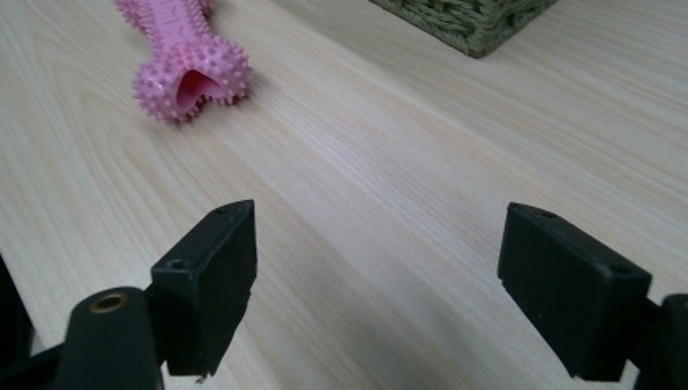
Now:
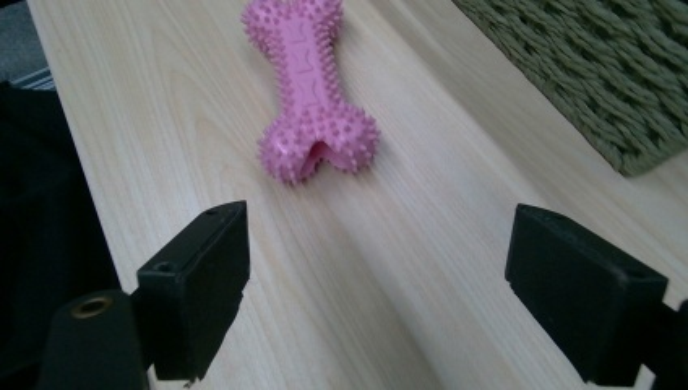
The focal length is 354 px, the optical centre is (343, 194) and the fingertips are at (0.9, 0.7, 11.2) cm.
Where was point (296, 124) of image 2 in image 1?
[165, 59]
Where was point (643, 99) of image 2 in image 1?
out of view
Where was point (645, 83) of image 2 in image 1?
out of view
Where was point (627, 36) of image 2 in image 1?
out of view
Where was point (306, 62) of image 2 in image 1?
[172, 15]
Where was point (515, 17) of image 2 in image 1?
out of view
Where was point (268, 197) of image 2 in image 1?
[156, 142]
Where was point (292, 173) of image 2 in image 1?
[169, 104]
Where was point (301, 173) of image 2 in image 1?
[178, 103]
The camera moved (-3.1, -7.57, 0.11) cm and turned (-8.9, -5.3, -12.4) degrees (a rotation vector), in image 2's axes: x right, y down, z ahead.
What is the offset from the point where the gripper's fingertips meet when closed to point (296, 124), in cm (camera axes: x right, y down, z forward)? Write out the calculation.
In image 1: (165, 59)
Lens distortion: small
Without the rotation = (165, 59) rotated by (8.9, 5.3, 12.4) degrees = (231, -36)
Shift in y = -36 - 124 = -160 px
Pixels from centre = -36 - 194 = -230 px
Depth = (focal length * move down - pixels from centre * move ahead) / shift = (354 * (-7.57) - (-230) * 0.11) / (-160) = (-2679.78 - (-25.3)) / (-160) = -2654.48 / (-160) = 16.6 cm
Right of the camera = (x - centre x) * depth / focal length = (296 - 343) * 16.6 / 354 = -2.2 cm
Down from the camera = (y - centre y) * depth / focal length = (124 - 194) * 16.6 / 354 = -3.3 cm
From the fingertips = (right, down, depth) - fingertips = (-2.2, -3.3, 16.6) - (0.9, 0.7, 11.2) = (-3.1, -4.0, 5.4) cm
Between the fingers? no
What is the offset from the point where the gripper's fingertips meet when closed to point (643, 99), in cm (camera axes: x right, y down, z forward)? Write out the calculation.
In image 1: out of view, so can't triangulate
Estimated depth: about 14.8 cm
Right of the camera: about 12.7 cm
Down from the camera: about -4.0 cm
From the fingertips = (right, down, depth) - fingertips = (12.7, -4.0, 14.8) - (0.9, 0.7, 11.2) = (11.8, -4.7, 3.6) cm
Between the fingers? no
